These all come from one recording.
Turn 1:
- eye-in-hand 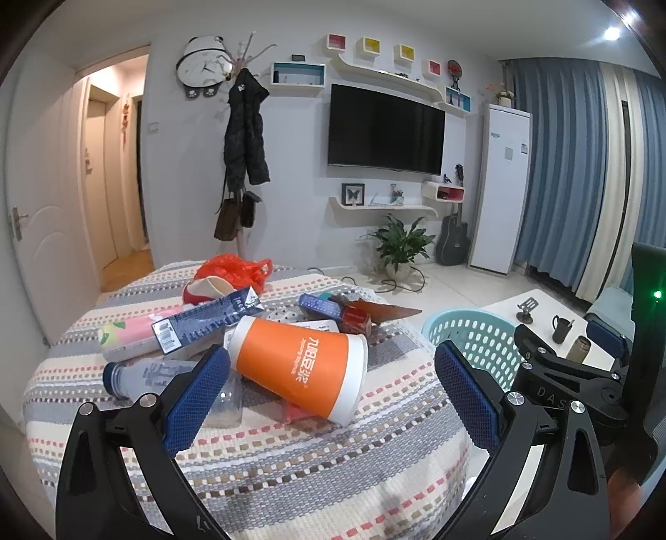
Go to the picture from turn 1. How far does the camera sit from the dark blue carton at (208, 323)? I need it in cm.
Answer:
25.1 cm
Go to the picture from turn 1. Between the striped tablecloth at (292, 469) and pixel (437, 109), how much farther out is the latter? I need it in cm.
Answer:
158.3 cm
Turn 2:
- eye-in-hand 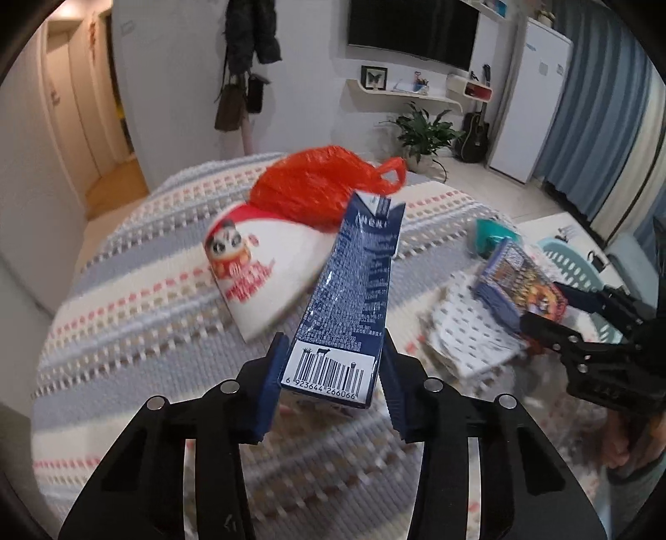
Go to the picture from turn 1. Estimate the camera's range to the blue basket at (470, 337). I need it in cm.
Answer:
53.9 cm
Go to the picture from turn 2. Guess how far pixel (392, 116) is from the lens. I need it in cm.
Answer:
157.5 cm
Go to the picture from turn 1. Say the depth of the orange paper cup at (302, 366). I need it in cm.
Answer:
19.8 cm
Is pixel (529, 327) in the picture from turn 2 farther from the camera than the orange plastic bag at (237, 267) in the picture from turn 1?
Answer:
no
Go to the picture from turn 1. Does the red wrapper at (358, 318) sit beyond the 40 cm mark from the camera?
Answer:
no
